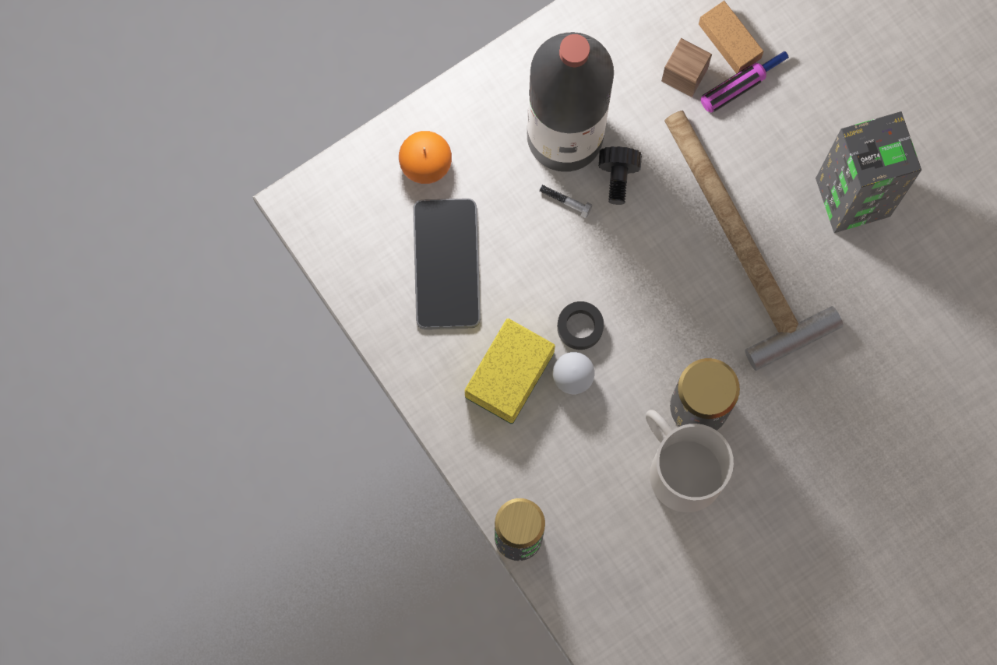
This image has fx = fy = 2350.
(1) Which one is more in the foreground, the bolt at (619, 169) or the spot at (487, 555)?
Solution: The bolt at (619, 169).
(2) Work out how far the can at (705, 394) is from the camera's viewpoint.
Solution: 2.51 m.
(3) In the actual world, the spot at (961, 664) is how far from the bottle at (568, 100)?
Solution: 0.75 m.
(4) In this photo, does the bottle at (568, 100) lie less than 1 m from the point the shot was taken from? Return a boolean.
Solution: False
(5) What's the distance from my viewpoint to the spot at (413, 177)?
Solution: 2.64 m.
